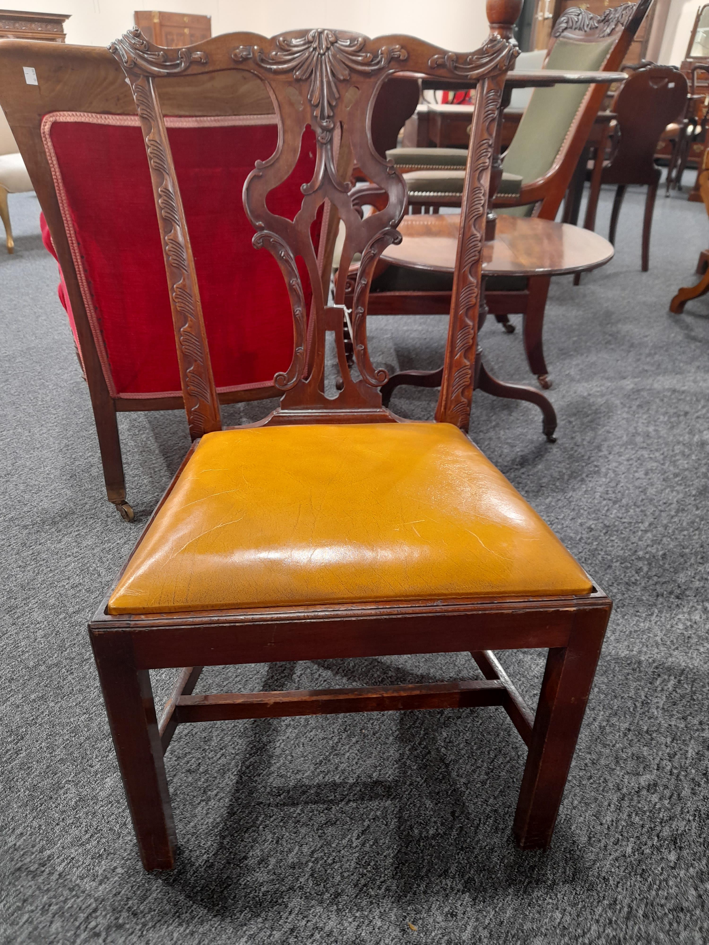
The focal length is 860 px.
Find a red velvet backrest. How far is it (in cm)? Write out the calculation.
Pixel: (136, 246)
Endpoints: (119, 115), (233, 388)
Span in the image = sqrt((233 - 119)^2 + (388 - 115)^2) = 296 px
Physical span ≈ 52.3 cm
Distance from the camera = focal length * physical span / span in the image = 860 * 52.3 / 296 = 152.0 cm
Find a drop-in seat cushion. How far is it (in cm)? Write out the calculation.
Pixel: (342, 526)
Endpoints: (146, 533), (543, 522)
Span in the image = sqrt((543 - 146)^2 + (533 - 522)^2) = 397 px
Physical span ≈ 43.6 cm
Distance from the camera = focal length * physical span / span in the image = 860 * 43.6 / 397 = 94.4 cm
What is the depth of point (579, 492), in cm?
179.7
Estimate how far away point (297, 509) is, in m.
0.967
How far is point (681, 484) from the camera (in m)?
1.830
